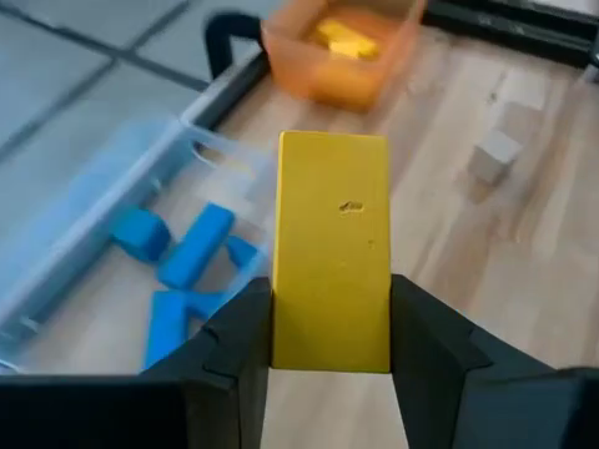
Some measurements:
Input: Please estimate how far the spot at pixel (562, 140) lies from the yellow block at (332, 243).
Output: Roughly 15.7 inches in a straight line.
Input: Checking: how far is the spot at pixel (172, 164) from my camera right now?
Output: Around 14.0 inches.
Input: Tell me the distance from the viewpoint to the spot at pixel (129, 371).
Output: 11.0 inches or so.
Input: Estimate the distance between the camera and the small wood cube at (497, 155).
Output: Approximately 13.7 inches.
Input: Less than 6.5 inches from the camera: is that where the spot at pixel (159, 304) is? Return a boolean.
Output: false
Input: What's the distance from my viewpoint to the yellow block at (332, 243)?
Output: Looks like 3.8 inches.
